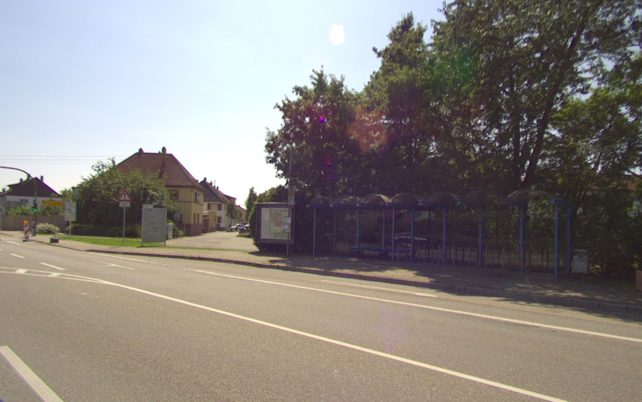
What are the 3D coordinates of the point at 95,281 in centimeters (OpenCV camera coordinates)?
(-579, 201, 1075)

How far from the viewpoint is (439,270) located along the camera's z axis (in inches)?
565

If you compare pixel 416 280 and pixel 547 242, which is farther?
pixel 547 242

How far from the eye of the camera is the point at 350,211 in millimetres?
22528

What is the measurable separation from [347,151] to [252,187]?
3745 centimetres

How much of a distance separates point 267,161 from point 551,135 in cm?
1279

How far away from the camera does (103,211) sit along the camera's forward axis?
46.1 metres

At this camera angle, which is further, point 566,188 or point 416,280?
point 566,188

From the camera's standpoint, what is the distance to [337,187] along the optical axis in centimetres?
2229

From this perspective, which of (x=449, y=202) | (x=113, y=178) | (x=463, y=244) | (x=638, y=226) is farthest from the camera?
(x=113, y=178)

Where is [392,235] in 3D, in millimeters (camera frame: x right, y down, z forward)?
(3471, 1604, 19915)

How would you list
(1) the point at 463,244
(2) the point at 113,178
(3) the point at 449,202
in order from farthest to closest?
1. (2) the point at 113,178
2. (3) the point at 449,202
3. (1) the point at 463,244

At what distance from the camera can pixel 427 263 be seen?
54.0 ft

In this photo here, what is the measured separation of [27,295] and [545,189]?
15.8 m

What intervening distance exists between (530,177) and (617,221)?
10.3ft

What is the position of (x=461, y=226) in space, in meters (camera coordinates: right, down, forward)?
(5.98, 1.03, 17.28)

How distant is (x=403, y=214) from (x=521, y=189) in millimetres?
5704

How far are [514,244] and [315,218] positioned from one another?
9.63 m

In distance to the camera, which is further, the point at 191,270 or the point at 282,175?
the point at 282,175

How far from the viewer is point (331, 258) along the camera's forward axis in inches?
750

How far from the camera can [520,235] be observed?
15534mm

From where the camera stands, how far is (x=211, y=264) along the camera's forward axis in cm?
1755

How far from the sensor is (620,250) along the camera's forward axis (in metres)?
13.2
